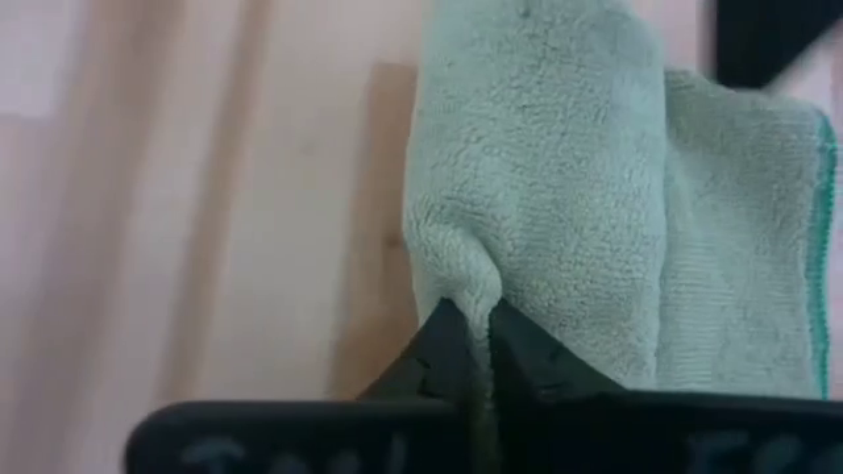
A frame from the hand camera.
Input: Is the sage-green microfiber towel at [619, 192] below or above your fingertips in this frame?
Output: Above
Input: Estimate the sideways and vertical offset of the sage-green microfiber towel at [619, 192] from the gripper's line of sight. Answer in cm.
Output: 4.4 cm right; 2.6 cm up
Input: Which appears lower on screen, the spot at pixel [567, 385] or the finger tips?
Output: The spot at pixel [567, 385]
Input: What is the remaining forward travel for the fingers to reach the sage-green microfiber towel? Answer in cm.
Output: Approximately 1.9 cm
